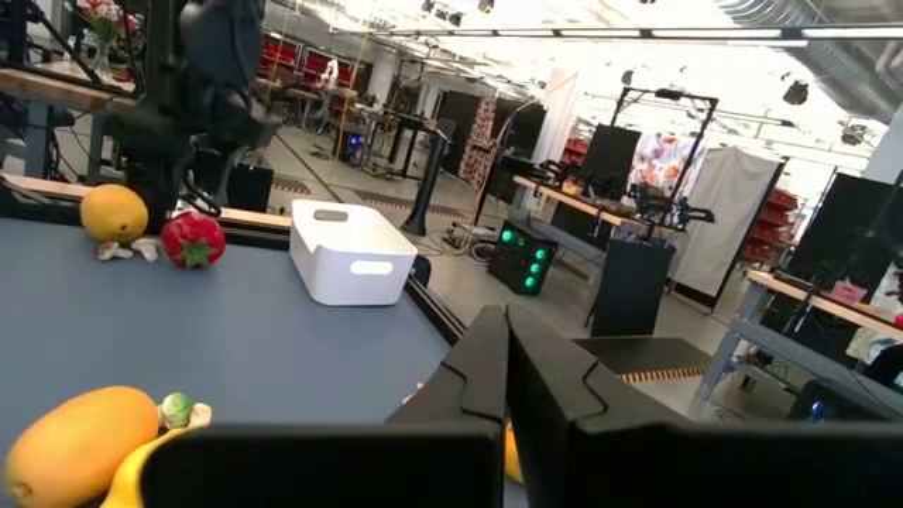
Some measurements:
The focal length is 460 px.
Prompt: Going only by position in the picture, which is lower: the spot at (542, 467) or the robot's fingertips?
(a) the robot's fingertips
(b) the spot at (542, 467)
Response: b

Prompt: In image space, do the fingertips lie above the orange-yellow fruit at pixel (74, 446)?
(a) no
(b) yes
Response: b

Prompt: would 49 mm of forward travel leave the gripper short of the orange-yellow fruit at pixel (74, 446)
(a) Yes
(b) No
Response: a

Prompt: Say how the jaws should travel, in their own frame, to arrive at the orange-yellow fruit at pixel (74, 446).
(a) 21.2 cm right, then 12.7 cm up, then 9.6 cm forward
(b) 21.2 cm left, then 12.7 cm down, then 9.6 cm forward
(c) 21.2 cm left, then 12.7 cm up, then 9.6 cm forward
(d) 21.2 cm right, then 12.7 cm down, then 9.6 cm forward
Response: b

